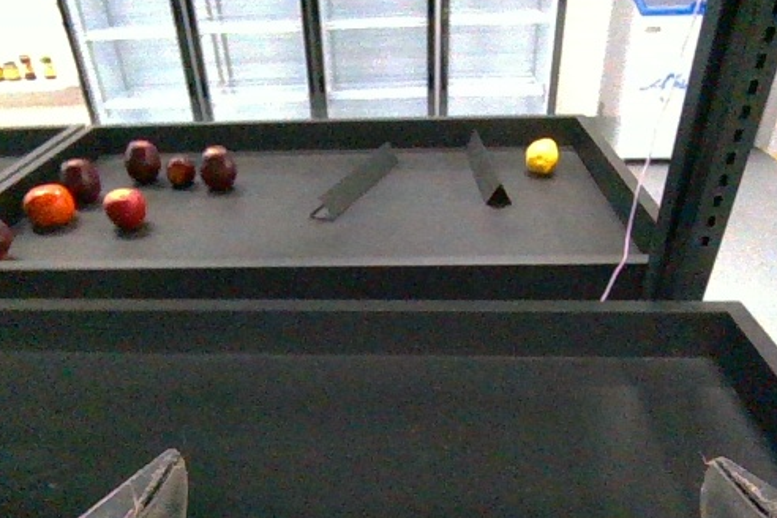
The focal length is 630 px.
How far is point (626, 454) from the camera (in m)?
0.66
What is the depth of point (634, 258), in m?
0.86
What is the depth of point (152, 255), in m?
1.06
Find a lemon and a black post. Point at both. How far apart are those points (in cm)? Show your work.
Lemon: pixel (542, 155), depth: about 133.5 cm
Black post: pixel (716, 127), depth: about 68.0 cm
Gap across the image: about 16.1 cm
Depth gap = 133.5 - 68.0 = 65.5 cm
Total distance = sqrt(gap across the image^2 + depth gap^2) = sqrt(16.1^2 + 65.5^2) = 67.4 cm
